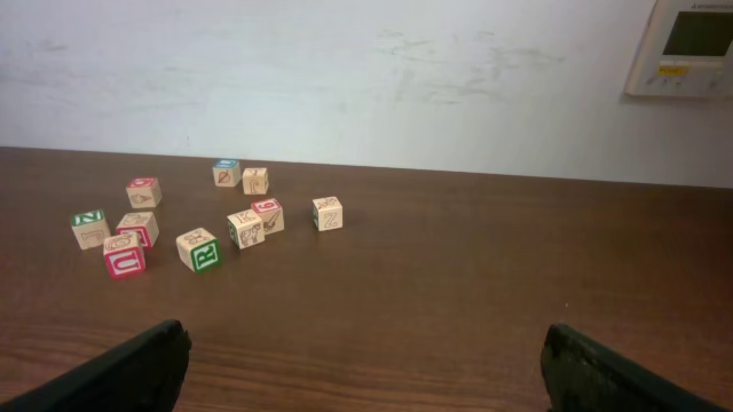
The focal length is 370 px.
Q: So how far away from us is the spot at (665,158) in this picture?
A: 63.0 cm
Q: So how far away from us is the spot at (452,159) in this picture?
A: 65.4 cm
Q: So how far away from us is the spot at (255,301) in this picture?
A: 35.1 cm
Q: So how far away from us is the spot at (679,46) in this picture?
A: 54.8 cm
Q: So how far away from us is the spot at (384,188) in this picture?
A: 57.7 cm
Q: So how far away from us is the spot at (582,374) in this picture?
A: 7.8 cm
